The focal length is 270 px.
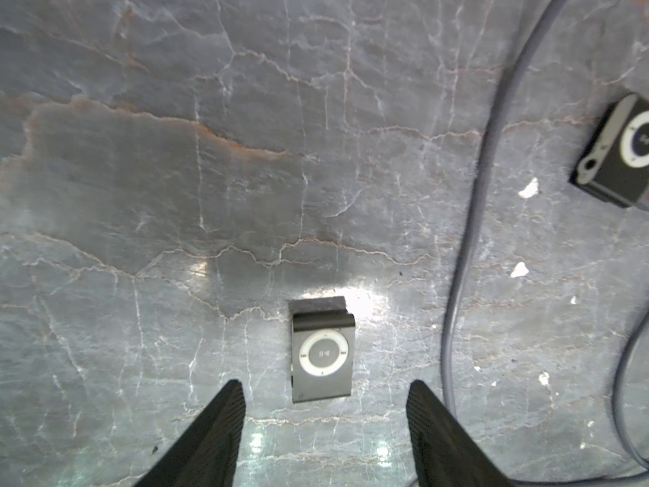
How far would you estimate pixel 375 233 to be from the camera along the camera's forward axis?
0.12 meters

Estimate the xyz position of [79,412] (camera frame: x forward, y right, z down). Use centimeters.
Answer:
(11.6, -10.5, 6.8)

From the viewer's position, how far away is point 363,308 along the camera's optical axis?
5.19 inches

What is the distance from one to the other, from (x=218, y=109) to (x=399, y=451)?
0.648 ft

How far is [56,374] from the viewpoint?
0.11 meters

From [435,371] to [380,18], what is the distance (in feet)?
0.53

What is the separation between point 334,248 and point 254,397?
3.15 inches

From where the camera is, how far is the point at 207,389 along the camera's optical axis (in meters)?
0.13

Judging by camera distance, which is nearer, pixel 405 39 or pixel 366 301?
pixel 405 39

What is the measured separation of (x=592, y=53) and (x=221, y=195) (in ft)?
0.55

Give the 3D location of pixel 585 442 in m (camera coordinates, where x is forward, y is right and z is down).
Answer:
(0.213, 0.202, 0.144)

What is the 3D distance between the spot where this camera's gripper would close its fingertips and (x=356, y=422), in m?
0.07

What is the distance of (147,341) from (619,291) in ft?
0.86

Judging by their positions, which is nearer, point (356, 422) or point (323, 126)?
point (323, 126)

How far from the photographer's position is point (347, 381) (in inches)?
5.24

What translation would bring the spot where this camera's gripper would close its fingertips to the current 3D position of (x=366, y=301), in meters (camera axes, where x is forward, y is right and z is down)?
(0.035, 0.021, -0.024)

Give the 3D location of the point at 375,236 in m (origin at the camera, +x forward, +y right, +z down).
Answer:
(0.122, 0.023, -0.003)

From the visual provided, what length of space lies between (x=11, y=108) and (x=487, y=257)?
7.59 inches

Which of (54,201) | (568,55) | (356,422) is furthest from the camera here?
(356,422)

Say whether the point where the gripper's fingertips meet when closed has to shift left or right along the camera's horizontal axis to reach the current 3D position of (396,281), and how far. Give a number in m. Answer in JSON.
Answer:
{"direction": "right", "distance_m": 0.035}

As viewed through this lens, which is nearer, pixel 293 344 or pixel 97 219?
pixel 97 219

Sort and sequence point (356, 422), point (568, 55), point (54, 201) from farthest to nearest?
point (356, 422)
point (568, 55)
point (54, 201)

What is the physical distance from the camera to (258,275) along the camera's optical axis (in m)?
0.12

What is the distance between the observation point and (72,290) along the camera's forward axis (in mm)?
102

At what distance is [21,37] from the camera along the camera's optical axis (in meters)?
0.08

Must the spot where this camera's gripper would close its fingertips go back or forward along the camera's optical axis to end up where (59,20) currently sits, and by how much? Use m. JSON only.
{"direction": "back", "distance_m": 0.017}

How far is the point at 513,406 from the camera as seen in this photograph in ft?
0.59
